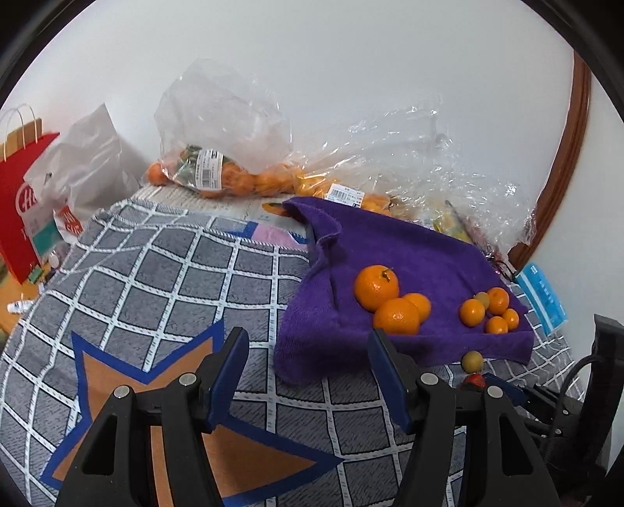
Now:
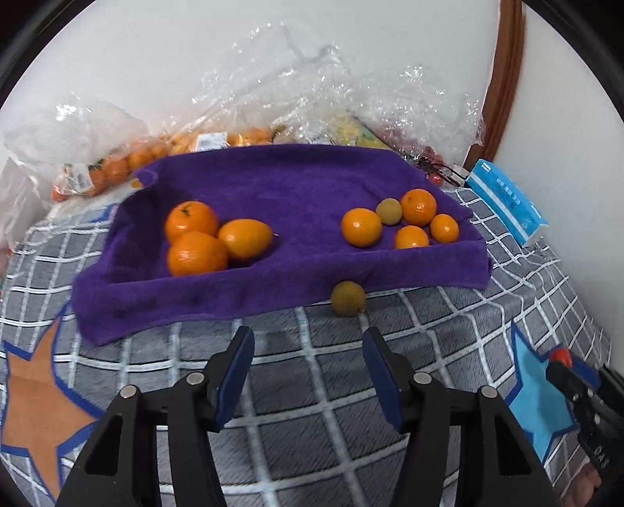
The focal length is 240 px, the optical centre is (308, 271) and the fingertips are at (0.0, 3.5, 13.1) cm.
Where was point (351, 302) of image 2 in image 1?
[478, 365]
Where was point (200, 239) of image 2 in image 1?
[406, 305]
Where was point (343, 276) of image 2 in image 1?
[472, 348]
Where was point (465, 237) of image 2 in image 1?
[522, 327]
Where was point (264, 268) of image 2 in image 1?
[441, 337]
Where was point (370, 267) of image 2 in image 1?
[486, 344]
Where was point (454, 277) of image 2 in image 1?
[514, 354]
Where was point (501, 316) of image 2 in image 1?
[536, 382]
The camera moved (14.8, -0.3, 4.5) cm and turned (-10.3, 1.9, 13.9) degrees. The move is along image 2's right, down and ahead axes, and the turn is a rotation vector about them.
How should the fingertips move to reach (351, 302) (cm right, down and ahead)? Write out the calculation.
Same point in image 1: (478, 365)
Lens distortion: too large to triangulate
Estimated depth ≈ 15.1 cm
Right of the camera = (x - centre x) × depth / focal length = (351 - 308) × 15.1 / 240 = 2.7 cm
Down from the camera = (y - centre y) × depth / focal length = (302 - 271) × 15.1 / 240 = 2.0 cm
From the fingertips = (right, down, depth) - fingertips = (2.7, 2.0, 15.1) - (0.0, 3.5, 13.1) = (2.7, -1.5, 2.0) cm
Between the fingers? no
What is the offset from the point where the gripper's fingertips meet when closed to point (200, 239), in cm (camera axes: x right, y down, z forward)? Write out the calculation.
Same point in image 1: (406, 305)
Lens distortion: too large to triangulate
Estimated depth ≈ 14.2 cm
Right of the camera ≈ -6.9 cm
Down from the camera ≈ -2.0 cm
From the fingertips = (right, down, depth) - fingertips = (-6.9, -2.0, 14.2) - (0.0, 3.5, 13.1) = (-6.9, -5.5, 1.1) cm
Between the fingers? no
